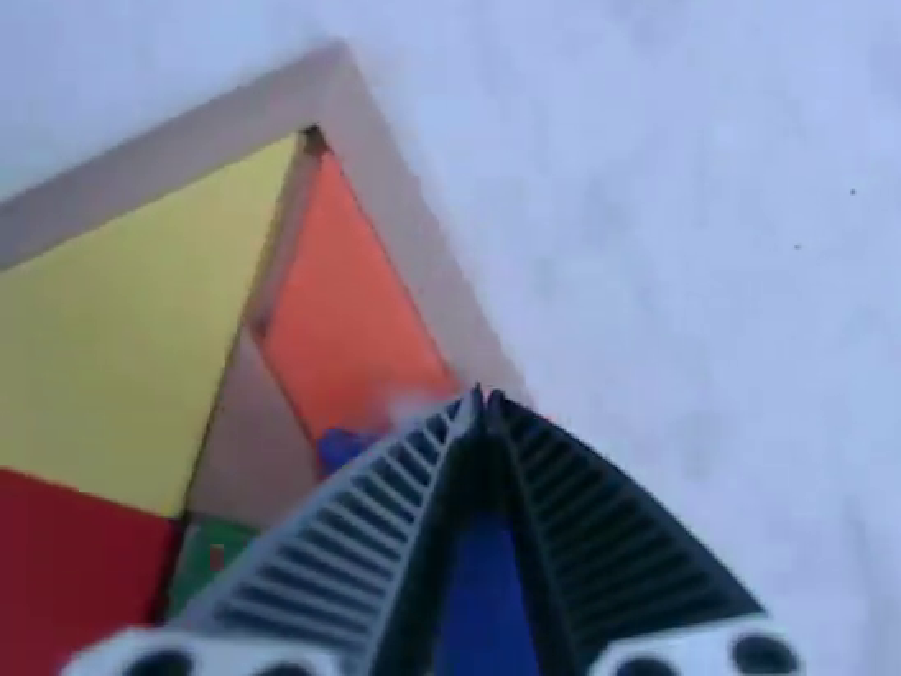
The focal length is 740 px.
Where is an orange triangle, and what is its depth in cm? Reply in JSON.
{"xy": [347, 314], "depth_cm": 12.2}
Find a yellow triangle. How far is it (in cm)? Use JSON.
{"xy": [133, 314], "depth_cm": 12.0}
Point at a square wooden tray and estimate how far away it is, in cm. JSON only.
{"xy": [392, 201], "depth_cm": 12.0}
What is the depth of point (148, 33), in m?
0.124
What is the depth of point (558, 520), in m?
0.095
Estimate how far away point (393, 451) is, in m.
0.107
